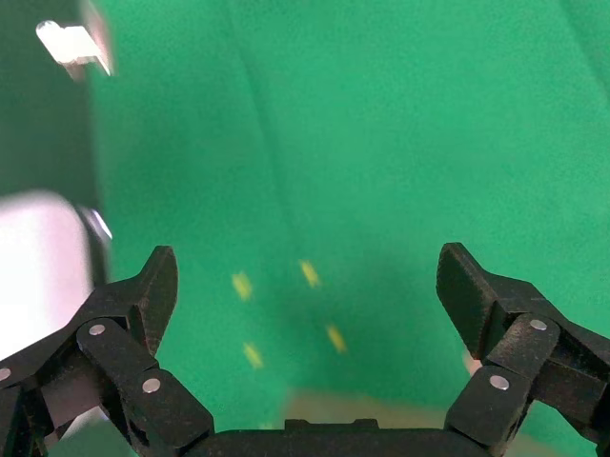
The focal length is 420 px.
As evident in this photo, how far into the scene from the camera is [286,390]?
36.1cm

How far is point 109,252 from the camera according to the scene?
1.313 ft

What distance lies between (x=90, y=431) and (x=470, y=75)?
19.47 inches

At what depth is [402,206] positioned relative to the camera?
38.7 centimetres

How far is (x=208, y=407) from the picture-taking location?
1.191 feet

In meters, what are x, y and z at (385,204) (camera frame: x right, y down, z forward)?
(0.073, -0.022, 0.388)

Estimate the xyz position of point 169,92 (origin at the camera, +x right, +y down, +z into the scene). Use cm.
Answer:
(-14.2, -14.2, 42.7)

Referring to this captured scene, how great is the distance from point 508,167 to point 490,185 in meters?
0.024

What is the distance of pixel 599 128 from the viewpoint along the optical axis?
15.36 inches

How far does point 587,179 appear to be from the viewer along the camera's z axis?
0.382 meters

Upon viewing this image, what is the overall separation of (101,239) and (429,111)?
1.129 feet

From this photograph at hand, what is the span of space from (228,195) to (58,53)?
0.264 meters

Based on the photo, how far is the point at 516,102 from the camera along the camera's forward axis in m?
0.400

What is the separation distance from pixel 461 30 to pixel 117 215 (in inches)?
15.24

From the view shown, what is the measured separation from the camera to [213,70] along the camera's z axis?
42.7 centimetres

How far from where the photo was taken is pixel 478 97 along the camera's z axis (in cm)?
40.3

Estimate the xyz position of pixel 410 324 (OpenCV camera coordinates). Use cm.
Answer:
(9.1, 8.4, 36.6)

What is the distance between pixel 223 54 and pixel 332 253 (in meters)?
0.237
